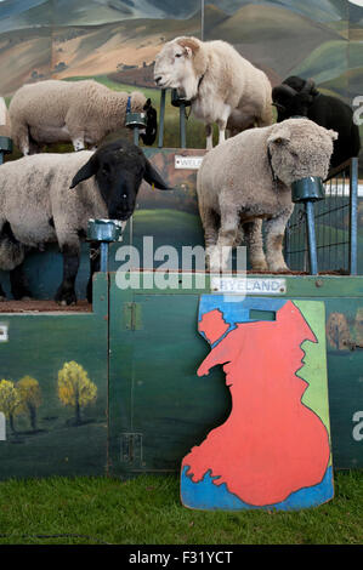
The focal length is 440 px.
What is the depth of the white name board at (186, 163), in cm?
296.3
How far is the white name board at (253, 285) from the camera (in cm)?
170.3
